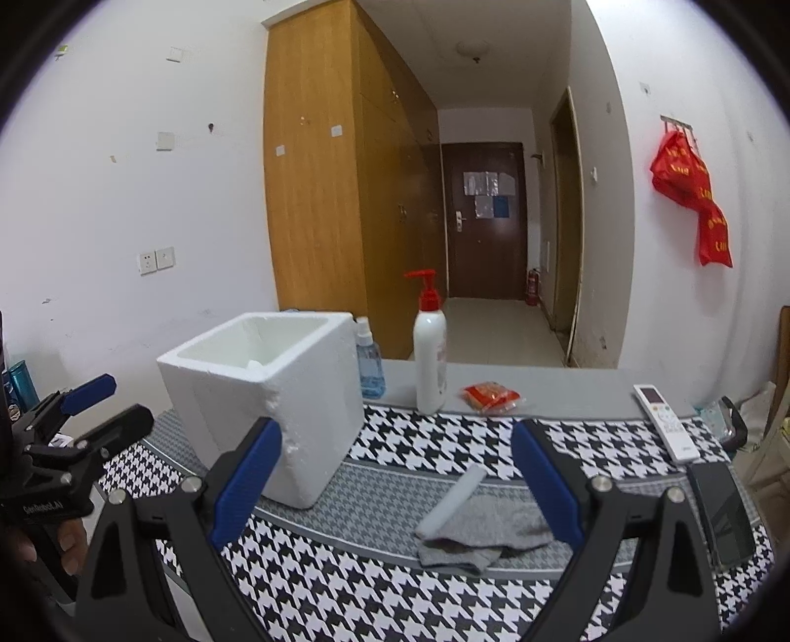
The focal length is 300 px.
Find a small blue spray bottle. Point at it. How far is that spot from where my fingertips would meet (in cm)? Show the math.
Where the fingertips would meet: pixel (398, 419), depth ≈ 12.9 cm
Small blue spray bottle: pixel (369, 355), depth ≈ 45.9 cm
Ahead = object depth − fingertip depth = 45.9 − 12.9 = 33.0 cm
Right of the fingertips ≈ -4.1 cm
Down from the fingertips ≈ -0.7 cm
Straight-line distance = √(ahead² + right² + down²) = √(33.0² + (-4.1)² + (-0.7)²) = 33.3 cm
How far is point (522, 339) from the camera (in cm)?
252.9
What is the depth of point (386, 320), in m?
1.817
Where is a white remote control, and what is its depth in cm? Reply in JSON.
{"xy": [651, 402], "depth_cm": 33.4}
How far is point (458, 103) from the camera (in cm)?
285.6
